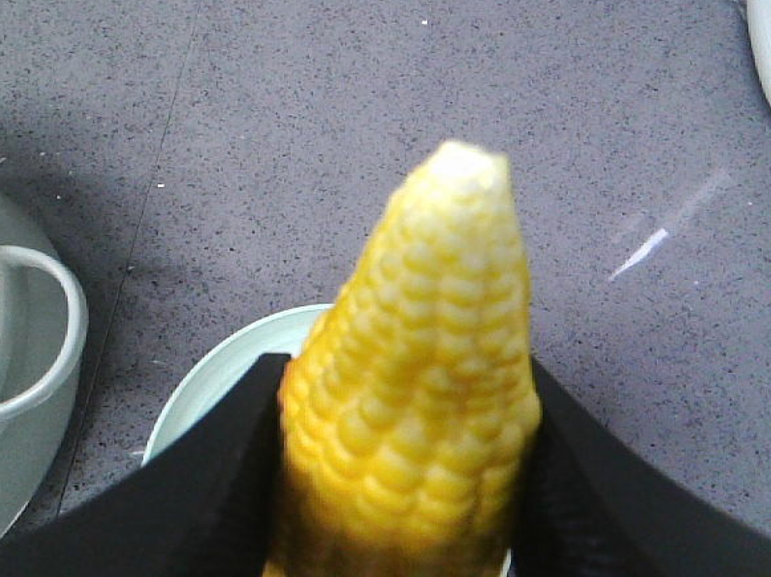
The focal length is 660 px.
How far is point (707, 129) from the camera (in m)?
0.484
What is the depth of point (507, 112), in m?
0.475
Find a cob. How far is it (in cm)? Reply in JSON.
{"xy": [409, 403], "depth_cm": 8.5}
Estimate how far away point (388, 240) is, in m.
0.085
